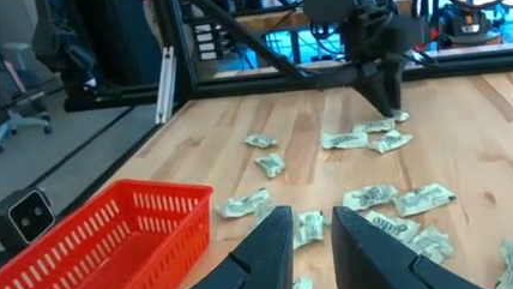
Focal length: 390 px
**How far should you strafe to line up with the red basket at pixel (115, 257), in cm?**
left: 16.5

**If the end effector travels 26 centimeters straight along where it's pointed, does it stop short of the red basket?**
no

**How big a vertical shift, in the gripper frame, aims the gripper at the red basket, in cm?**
down: 15.4

